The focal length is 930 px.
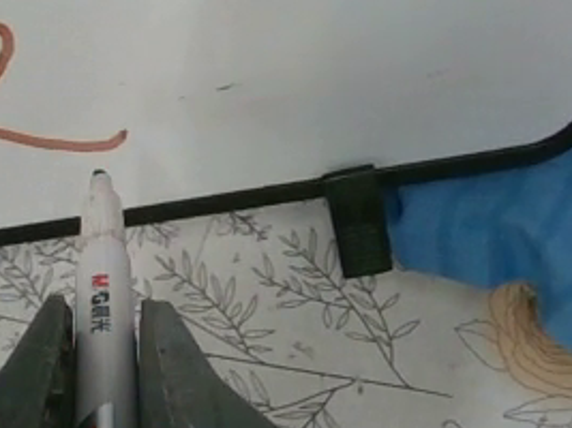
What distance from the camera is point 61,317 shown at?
13.0cm

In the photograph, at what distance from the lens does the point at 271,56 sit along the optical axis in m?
0.220

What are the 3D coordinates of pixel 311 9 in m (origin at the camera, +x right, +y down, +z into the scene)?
(0.005, -0.046, 0.214)

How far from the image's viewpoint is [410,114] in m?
0.231

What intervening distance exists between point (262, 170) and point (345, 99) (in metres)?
0.027

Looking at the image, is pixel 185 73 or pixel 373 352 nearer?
pixel 185 73

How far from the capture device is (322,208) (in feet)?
0.875

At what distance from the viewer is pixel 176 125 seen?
227 mm

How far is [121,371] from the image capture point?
122 millimetres

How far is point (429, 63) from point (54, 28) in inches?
3.45

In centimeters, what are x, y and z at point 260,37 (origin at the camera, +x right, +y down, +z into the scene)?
(-0.7, -4.1, 21.7)

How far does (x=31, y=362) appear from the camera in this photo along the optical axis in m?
0.109

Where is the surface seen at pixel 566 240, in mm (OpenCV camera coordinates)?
(62, 6, 225)

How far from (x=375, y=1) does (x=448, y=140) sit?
0.133 ft

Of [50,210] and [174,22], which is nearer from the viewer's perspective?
[174,22]

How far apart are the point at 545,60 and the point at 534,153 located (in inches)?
0.90

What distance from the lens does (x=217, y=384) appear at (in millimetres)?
108

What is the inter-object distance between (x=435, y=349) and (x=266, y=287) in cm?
4.7

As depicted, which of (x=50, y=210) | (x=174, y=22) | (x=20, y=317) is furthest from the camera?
(x=20, y=317)

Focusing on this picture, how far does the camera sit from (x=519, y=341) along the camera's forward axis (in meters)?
0.254

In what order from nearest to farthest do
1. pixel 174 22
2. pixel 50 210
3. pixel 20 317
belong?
pixel 174 22, pixel 50 210, pixel 20 317

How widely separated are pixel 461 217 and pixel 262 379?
6.9 cm
